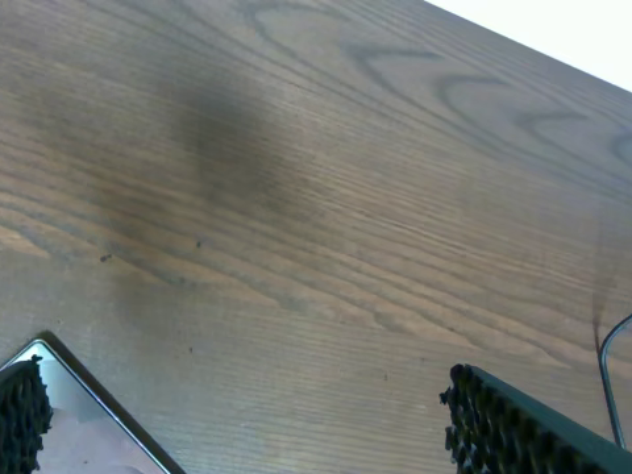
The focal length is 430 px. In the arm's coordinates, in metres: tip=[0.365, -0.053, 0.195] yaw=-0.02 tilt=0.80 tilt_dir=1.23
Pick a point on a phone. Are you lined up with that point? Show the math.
Phone: pixel (95, 441)
Spot straight below the gripper: (157, 373)
Offset right in the picture ≈ -0.034 m
Offset up in the picture ≈ -0.041 m
Picture right, in the arm's axes = (cos(yaw), sin(yaw)) = (cos(-0.02), sin(-0.02)) = (1.000, -0.020)
Picture up, in the arm's axes = (-sin(yaw), cos(yaw)) = (0.020, 1.000)
Move = offset right × picture right + offset up × picture up = -0.034 × (1.000, -0.020) + (-0.041) × (0.020, 1.000) = (-0.035, -0.040) m
Target = tip + move = (0.365, -0.053) + (-0.035, -0.040) = (0.330, -0.093) m
Length of the move = √((-0.035)² + (-0.040)²) = 0.053 m
Lined up (within 0.02 m)? 0.053 ≥ 0.02, so no
